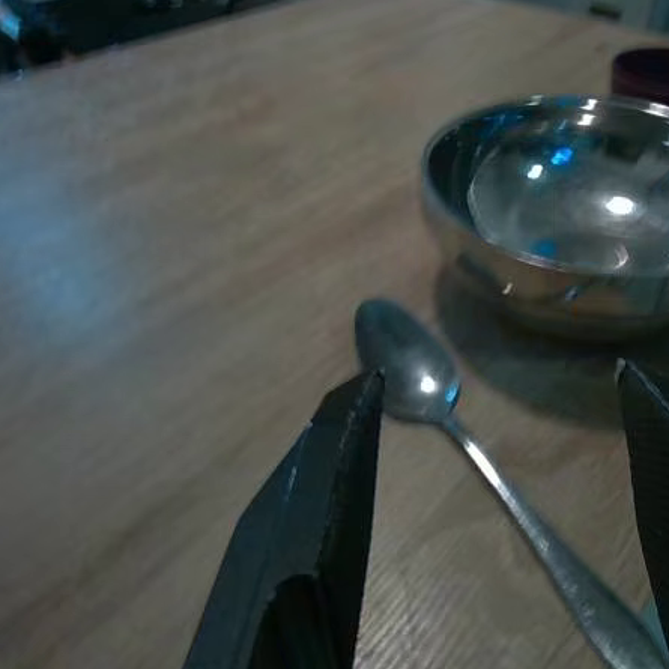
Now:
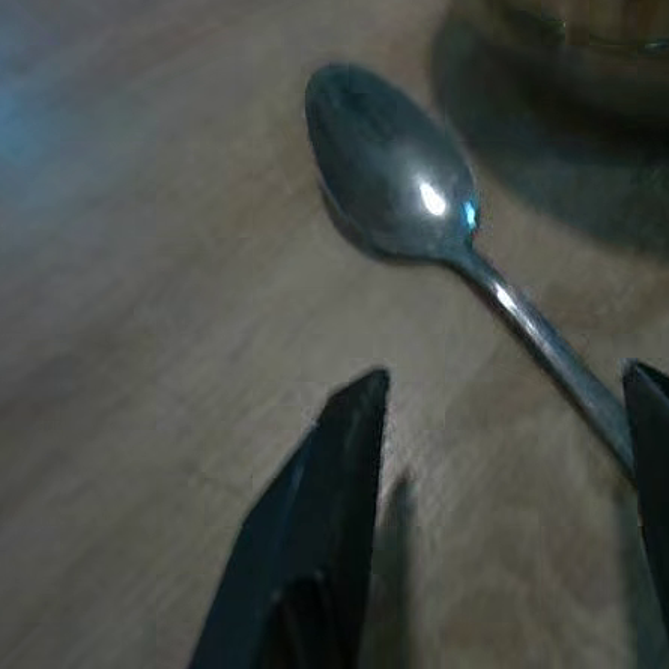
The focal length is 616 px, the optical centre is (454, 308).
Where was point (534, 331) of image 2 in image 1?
[488, 467]
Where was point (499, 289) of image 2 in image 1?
[468, 440]
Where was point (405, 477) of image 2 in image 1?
[399, 553]
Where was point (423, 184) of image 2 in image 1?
[423, 373]
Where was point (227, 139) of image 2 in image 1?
[302, 340]
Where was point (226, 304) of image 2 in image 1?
hidden
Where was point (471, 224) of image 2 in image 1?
[453, 399]
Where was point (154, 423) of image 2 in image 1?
hidden
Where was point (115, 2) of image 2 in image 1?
[233, 246]
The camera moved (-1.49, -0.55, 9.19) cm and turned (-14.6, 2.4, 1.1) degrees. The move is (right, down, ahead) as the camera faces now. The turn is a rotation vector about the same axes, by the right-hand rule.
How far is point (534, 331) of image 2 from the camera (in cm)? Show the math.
Match in image 1: (488, 467)
Lens distortion: small
Without the rotation = (488, 467) rotated by (14.6, -2.4, -1.1) degrees = (463, 306)
Disparity in x = 463 − 534 = -71 px
Pixels from centre = 463 − 454 = 9 px
Depth = (focal length × move right − pixels from centre × move ahead) / disparity = (616 × (-1.49) − 9 × 9.19) / (-71) = (-917.84 − 82.71) / (-71) = -1000.55 / (-71) = 14.1 cm
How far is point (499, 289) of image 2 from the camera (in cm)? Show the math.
Match in image 1: (468, 440)
Lens distortion: small
Without the rotation = (468, 440) rotated by (14.6, -2.4, -1.1) degrees = (443, 281)
Disparity in x = 443 − 499 = -56 px
Pixels from centre = 443 − 454 = -11 px
Depth = (focal length × move right − pixels from centre × move ahead) / disparity = (616 × (-1.49) − (-11) × 9.19) / (-56) = (-917.84 − (-101.09)) / (-56) = -816.75 / (-56) = 14.6 cm
